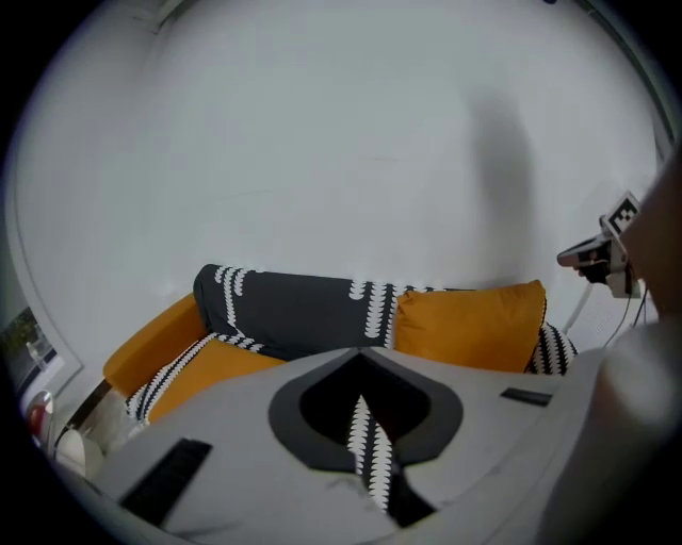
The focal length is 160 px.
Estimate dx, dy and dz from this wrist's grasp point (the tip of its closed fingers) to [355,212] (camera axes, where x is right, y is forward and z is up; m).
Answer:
(0.010, 0.322, 0.211)

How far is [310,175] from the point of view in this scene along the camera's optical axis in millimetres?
409

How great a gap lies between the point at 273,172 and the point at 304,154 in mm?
114

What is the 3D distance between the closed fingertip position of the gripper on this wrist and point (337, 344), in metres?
0.43

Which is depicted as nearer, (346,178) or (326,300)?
(346,178)

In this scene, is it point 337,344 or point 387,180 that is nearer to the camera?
point 387,180

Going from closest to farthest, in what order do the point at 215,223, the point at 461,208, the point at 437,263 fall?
the point at 461,208 → the point at 437,263 → the point at 215,223

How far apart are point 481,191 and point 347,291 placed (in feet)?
1.58

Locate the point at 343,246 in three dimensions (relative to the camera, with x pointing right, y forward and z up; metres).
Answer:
(-0.016, 0.475, 0.067)

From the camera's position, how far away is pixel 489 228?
0.37 metres

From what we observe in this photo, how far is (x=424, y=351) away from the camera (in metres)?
0.28

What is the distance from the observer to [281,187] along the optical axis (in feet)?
1.43

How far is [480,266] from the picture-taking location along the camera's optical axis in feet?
1.39

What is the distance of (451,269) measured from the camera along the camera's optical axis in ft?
1.46

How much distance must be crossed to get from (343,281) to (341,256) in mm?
80

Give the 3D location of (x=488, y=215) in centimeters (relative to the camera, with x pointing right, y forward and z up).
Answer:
(40.0, 36.1, 15.3)

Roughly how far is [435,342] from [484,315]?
13.4 cm

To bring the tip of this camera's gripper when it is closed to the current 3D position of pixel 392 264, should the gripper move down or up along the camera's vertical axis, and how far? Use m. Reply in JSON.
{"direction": "up", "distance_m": 0.066}

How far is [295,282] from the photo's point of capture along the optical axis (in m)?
0.51

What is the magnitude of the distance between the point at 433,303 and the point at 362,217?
28.6cm

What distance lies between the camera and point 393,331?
18.00 inches

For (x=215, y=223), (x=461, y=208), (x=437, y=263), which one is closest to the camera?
(x=461, y=208)

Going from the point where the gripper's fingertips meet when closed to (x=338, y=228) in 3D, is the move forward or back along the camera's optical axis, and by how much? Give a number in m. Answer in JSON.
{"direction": "forward", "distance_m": 0.348}

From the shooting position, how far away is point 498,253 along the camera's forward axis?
1.296ft

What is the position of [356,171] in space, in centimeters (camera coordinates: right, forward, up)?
(2.0, 38.7, 25.8)

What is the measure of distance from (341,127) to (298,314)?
56.8cm

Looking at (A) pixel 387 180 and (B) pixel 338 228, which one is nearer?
(A) pixel 387 180
